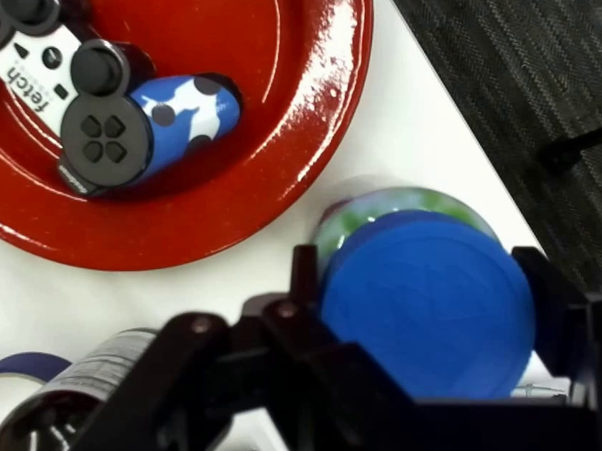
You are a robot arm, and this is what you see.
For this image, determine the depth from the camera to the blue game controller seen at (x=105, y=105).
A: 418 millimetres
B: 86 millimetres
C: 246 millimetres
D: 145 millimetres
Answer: C
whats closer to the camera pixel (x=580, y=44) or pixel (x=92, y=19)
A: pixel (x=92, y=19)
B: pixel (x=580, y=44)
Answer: A
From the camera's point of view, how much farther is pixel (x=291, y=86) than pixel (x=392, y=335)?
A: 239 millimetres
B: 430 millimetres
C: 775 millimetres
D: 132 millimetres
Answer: D
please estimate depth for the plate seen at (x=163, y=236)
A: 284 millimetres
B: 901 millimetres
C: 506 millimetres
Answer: A
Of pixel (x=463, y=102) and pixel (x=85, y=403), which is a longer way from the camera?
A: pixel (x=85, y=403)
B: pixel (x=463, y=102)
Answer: B
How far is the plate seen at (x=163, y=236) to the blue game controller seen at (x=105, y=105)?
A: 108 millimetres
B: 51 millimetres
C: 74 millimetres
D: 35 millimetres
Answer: C
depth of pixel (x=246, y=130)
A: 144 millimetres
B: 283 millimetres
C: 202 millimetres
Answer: B
